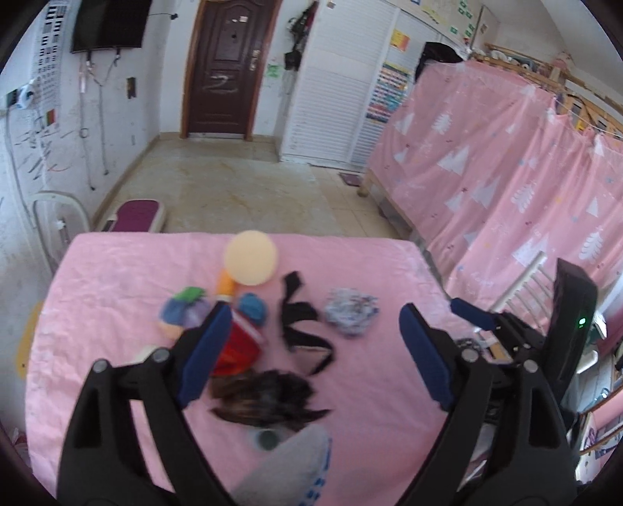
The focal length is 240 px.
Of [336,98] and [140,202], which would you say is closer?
[140,202]

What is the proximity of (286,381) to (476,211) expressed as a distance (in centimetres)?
140.5

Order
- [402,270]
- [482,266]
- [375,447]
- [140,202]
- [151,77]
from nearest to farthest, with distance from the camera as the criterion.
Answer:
[375,447] < [402,270] < [482,266] < [140,202] < [151,77]

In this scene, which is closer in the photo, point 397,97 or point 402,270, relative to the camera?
point 402,270

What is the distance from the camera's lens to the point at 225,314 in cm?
10.1

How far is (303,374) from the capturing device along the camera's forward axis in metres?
0.209

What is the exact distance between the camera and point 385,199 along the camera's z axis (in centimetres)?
197.4

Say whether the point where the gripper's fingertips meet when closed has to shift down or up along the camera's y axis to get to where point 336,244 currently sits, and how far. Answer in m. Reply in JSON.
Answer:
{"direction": "up", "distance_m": 0.037}

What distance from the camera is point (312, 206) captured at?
6.209 feet

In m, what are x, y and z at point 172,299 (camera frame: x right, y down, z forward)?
(-0.128, 0.048, 0.184)

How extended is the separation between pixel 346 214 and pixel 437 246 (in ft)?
2.650

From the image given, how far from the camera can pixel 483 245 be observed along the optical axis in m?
1.091

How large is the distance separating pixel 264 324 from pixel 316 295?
7.7 centimetres

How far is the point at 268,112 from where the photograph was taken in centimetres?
250.3

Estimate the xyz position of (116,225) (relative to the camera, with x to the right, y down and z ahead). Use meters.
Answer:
(-1.147, -0.121, 1.032)

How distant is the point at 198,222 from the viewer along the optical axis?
1431 mm

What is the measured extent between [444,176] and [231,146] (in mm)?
2185

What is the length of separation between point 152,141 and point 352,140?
2245 millimetres

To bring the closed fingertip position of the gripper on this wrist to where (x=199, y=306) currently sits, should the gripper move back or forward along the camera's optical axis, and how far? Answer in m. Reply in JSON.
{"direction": "forward", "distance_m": 0.062}

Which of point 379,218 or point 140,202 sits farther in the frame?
point 379,218

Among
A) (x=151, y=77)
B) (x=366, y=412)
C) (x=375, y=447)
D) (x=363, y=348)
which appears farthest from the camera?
(x=151, y=77)

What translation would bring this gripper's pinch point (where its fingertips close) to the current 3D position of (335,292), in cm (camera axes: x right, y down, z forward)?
(2.6, 2.4, 16.8)

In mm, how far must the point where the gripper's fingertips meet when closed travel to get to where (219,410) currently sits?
125

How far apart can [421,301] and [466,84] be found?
5.639 feet

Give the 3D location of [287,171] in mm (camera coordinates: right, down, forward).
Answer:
(-264, -721, 2250)

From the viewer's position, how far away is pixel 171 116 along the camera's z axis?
214.3 centimetres

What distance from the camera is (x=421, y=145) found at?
1.515 metres
